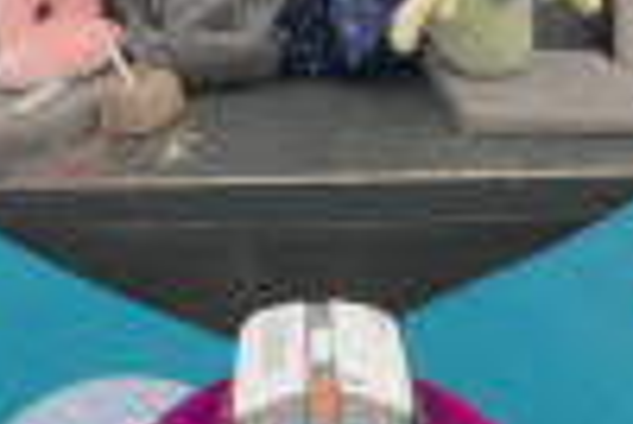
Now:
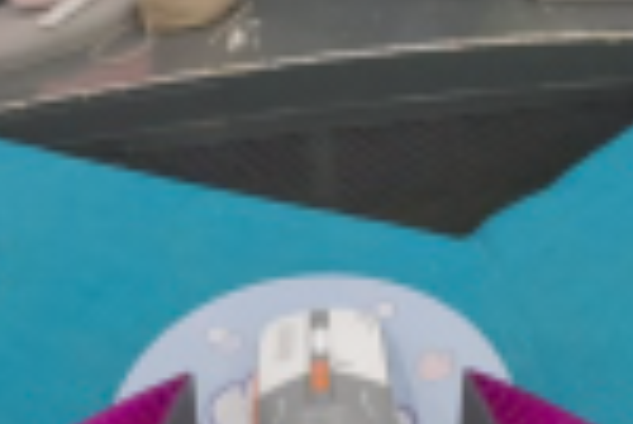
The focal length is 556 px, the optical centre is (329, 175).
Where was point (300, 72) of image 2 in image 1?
[218, 192]
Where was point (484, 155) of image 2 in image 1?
[384, 277]
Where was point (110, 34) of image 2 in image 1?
[71, 129]
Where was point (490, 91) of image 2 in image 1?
[391, 221]
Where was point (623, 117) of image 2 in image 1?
[525, 249]
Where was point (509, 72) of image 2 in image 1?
[410, 205]
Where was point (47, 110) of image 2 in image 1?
[3, 196]
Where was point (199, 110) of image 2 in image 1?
[130, 214]
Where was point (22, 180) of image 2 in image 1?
out of view
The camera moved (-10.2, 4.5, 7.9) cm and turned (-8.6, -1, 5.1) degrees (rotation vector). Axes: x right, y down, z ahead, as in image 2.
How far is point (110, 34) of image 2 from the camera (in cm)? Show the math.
Same point in image 1: (71, 129)
Lens distortion: too large to triangulate
Depth by eye ≈ 79.1 cm
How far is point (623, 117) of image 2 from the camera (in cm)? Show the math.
Same point in image 1: (525, 249)
Lens distortion: too large to triangulate
Depth by eye ≈ 67.1 cm
